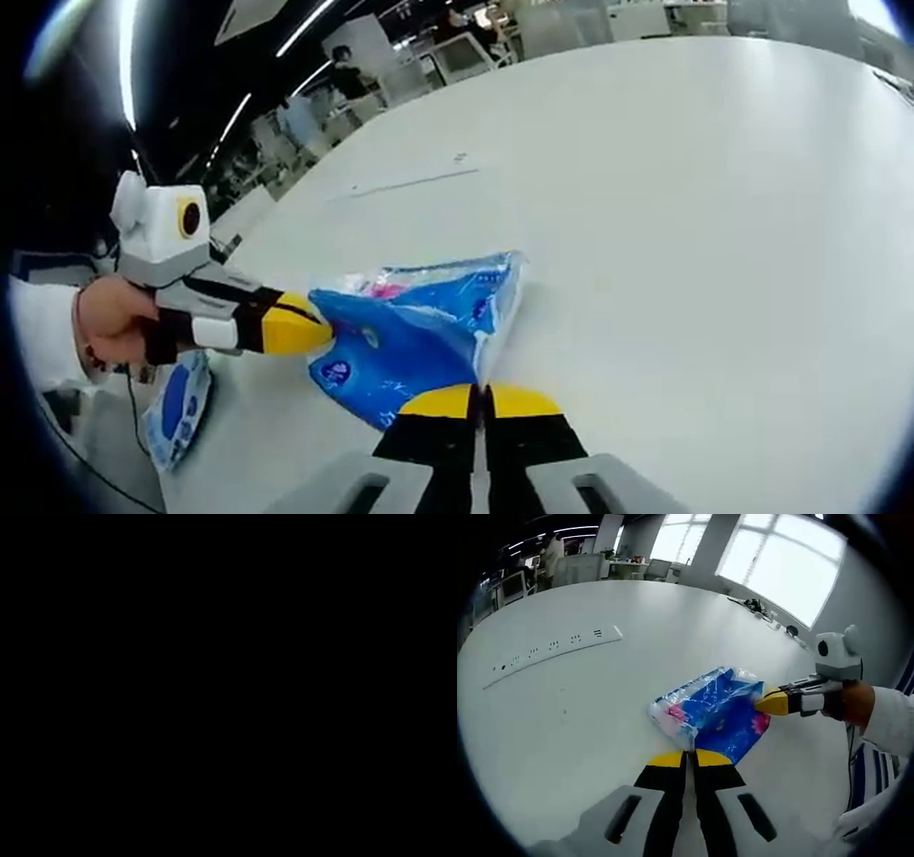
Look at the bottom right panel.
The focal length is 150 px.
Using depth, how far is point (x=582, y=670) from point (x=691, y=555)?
Roughly 324.1 centimeters
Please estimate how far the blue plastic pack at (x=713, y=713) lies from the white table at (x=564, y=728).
Roughly 14.9 centimeters
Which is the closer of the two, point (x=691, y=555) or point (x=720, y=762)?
Point (x=720, y=762)
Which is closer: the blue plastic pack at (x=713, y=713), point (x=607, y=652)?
The blue plastic pack at (x=713, y=713)
